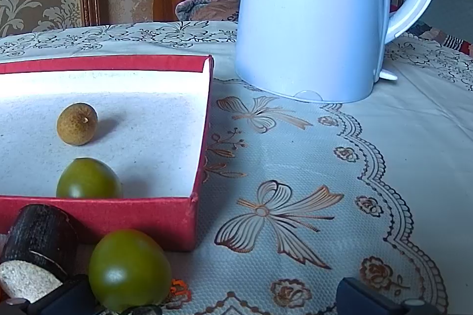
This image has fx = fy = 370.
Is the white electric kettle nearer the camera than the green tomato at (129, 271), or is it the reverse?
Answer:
green tomato
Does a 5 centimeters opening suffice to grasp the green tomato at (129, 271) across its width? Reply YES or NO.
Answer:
YES
